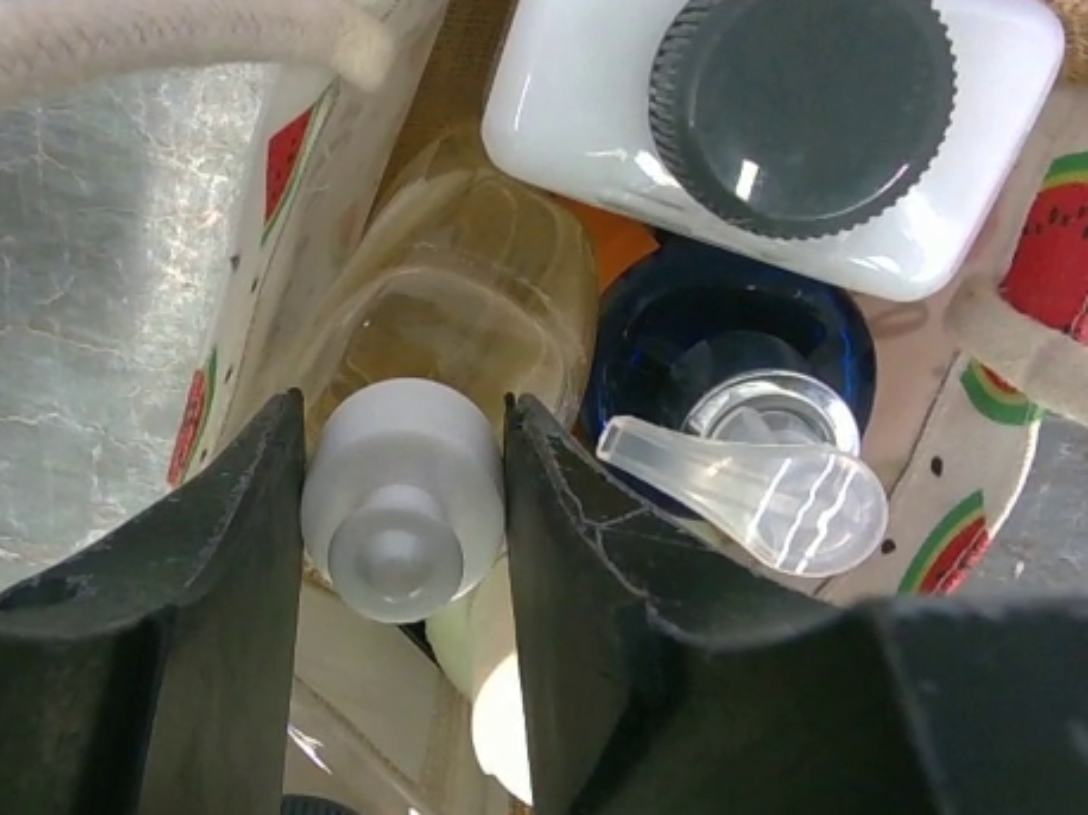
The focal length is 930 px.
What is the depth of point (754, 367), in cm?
15.1
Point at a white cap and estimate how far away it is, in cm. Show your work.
Pixel: (405, 476)
Edge pixels: (402, 378), (402, 621)
Size in the image = 621 - 378 = 243 px
Actual size ~ 3.6 cm
Depth = focal length * actual size / size in the image = 930 * 3.6 / 243 = 13.8 cm
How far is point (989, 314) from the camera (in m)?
0.162
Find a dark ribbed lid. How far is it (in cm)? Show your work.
Pixel: (806, 72)
Edge pixels: (652, 95), (953, 95)
Size in the image = 953 - 652 = 301 px
Actual size ~ 3.6 cm
Depth = focal length * actual size / size in the image = 930 * 3.6 / 301 = 11.1 cm
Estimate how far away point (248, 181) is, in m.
0.151
